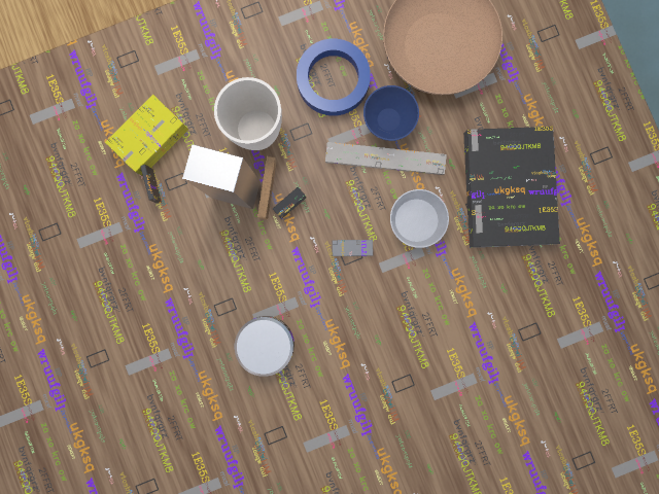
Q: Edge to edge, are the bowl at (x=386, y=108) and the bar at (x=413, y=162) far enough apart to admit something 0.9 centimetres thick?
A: Yes.
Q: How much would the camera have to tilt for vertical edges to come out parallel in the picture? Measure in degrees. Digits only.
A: 87
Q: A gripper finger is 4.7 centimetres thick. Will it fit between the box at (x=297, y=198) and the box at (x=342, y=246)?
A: Yes.
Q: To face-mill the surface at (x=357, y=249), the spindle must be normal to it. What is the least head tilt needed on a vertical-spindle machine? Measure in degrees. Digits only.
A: 1
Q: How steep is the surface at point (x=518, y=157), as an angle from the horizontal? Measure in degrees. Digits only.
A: 0
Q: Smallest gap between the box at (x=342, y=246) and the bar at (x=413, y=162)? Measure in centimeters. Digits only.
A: 10.9
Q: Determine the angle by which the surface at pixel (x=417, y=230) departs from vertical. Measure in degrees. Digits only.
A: 90
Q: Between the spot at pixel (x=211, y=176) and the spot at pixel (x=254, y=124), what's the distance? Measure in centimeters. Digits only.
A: 21.4
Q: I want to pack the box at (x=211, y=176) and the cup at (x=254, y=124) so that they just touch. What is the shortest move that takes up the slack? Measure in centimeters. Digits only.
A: 3.1
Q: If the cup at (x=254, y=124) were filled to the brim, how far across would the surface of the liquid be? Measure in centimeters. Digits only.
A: 8.2
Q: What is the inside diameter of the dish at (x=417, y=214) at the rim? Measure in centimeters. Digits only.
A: 8.2
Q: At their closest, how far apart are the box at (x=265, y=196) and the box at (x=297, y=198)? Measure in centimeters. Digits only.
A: 0.7
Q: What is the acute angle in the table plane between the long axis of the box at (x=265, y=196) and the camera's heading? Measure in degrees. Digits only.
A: 11
